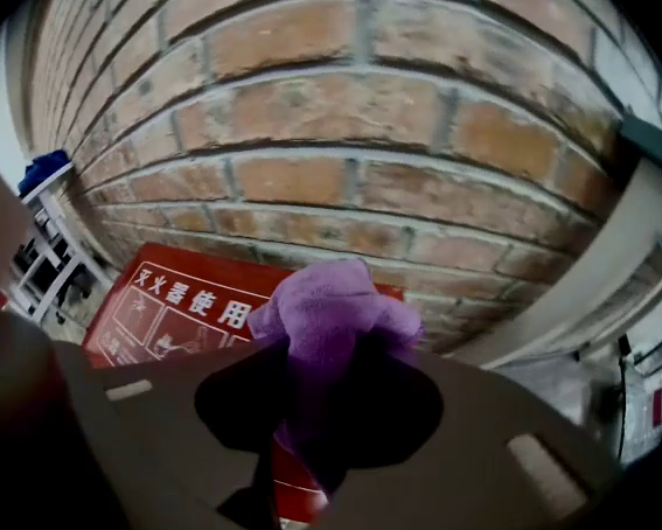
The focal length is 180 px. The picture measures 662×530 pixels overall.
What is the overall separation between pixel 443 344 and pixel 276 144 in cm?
49.7

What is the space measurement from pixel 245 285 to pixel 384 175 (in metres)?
0.151

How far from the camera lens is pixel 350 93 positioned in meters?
0.087

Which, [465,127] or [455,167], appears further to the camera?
[455,167]

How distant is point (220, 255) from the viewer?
0.259 m

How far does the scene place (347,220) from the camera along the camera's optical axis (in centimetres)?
16.7

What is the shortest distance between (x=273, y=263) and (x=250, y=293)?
4.09 inches

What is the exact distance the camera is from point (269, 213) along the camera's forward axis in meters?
0.178

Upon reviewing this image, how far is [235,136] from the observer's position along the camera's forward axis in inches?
4.67

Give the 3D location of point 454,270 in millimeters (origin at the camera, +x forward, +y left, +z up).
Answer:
(188, -148, -8)

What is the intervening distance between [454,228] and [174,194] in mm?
339

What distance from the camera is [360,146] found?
0.114 m

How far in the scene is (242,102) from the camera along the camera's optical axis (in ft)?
0.316

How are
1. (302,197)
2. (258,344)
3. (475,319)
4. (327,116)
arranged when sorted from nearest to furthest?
(258,344), (327,116), (302,197), (475,319)

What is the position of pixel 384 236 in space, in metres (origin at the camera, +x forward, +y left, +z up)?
(0.173, -0.055, 0.029)

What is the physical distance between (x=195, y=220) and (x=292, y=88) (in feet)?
0.711

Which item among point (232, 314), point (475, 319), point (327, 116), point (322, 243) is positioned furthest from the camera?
point (475, 319)

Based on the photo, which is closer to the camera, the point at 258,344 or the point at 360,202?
the point at 258,344

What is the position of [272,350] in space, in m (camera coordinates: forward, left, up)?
(0.078, 0.028, -0.042)

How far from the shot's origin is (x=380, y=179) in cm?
13.0

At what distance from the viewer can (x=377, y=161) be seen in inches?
4.73

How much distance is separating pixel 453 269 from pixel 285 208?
20.3 cm

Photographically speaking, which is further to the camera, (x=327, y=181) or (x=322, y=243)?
(x=322, y=243)
